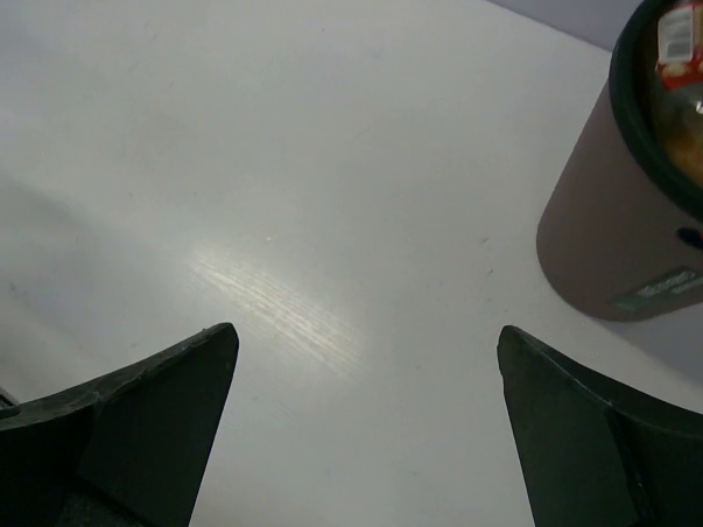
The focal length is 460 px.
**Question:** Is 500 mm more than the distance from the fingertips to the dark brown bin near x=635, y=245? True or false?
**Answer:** True

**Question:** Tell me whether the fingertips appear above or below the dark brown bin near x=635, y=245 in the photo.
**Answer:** Below

